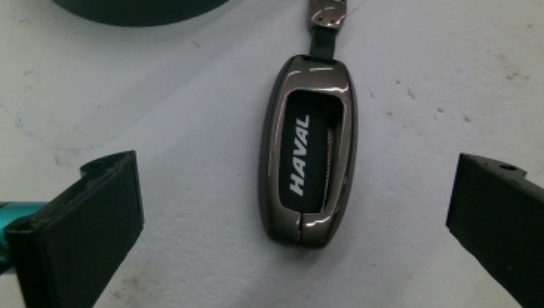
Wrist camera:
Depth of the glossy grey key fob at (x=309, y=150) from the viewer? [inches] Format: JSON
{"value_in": 5.6}

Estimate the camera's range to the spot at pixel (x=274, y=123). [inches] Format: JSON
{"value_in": 5.6}

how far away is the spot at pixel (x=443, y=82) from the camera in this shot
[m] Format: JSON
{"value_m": 0.174}

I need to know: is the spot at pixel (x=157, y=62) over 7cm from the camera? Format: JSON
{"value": true}

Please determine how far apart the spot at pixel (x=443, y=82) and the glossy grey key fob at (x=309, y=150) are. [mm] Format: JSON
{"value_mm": 90}

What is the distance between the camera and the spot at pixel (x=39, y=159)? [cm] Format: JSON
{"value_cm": 14.7}

